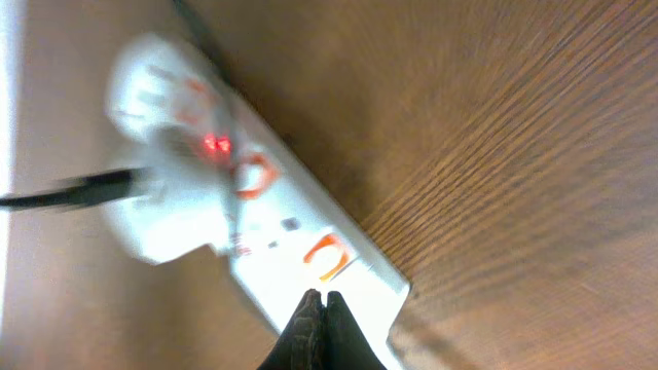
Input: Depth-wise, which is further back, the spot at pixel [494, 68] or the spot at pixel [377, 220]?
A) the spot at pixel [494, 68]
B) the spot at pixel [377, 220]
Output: B) the spot at pixel [377, 220]
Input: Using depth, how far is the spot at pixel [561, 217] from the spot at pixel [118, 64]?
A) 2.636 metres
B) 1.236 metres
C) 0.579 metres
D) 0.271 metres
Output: D) 0.271 metres
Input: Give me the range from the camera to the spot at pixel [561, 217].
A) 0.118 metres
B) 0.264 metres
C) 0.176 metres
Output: A) 0.118 metres
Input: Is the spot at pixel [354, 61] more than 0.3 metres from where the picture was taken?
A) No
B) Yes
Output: A) No
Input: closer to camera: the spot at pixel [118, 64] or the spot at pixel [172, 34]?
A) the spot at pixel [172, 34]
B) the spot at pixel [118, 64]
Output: A) the spot at pixel [172, 34]
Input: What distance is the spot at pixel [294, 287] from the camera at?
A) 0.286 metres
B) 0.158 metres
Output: B) 0.158 metres
